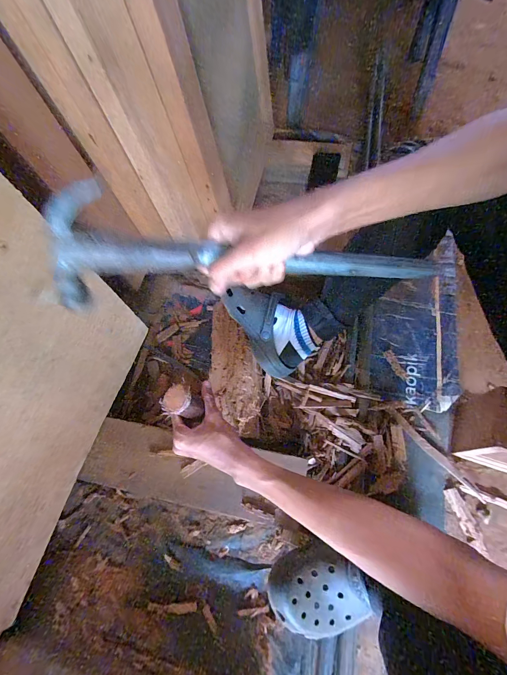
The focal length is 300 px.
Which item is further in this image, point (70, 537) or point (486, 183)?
point (70, 537)

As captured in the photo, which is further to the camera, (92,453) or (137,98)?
(92,453)

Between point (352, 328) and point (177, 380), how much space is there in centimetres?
41.8

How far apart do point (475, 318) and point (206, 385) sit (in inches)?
24.49

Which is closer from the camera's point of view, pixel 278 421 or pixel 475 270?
pixel 475 270

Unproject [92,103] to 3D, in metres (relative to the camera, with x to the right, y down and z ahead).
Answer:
(-0.248, -0.361, 0.467)

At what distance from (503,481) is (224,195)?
75.4cm

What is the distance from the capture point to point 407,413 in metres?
0.619

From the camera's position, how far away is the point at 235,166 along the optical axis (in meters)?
0.532

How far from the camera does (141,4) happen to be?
1.169 ft

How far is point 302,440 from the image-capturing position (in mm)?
603

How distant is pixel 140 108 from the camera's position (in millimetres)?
466

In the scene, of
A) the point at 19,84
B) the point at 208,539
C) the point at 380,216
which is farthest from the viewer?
the point at 208,539

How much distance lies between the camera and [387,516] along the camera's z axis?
1.042 ft

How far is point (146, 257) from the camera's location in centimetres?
26.5

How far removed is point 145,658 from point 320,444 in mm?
434

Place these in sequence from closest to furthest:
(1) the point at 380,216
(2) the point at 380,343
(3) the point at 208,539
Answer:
(1) the point at 380,216 → (3) the point at 208,539 → (2) the point at 380,343

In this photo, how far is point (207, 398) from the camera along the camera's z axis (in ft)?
1.532

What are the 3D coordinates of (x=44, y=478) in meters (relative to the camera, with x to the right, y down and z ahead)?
(-0.341, 0.230, 0.495)

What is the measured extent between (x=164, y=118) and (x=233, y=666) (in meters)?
0.866

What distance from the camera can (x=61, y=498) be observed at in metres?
0.530

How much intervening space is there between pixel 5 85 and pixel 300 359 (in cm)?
65.1

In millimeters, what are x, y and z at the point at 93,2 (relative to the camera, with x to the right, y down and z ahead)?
(-192, -402, 363)
